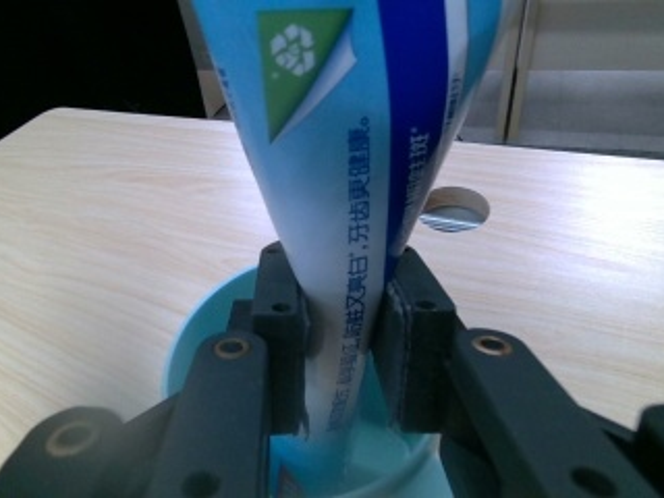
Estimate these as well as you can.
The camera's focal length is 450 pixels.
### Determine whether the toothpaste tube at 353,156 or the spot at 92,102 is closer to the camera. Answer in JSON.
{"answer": "toothpaste tube at 353,156"}

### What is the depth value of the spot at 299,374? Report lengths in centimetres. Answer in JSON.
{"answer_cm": 8.1}

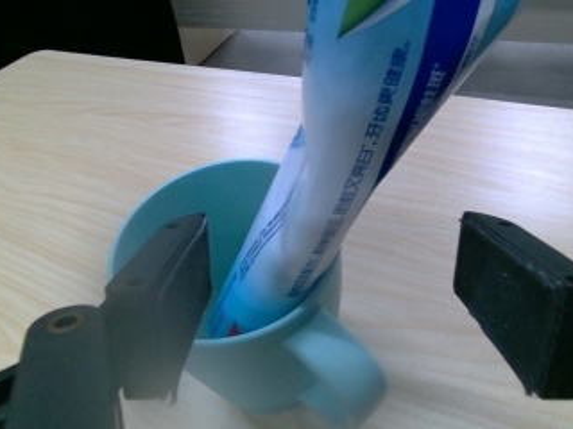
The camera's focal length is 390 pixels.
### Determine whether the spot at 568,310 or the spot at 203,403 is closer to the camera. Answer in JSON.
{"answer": "spot at 568,310"}

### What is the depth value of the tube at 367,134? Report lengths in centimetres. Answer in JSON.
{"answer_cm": 8.2}

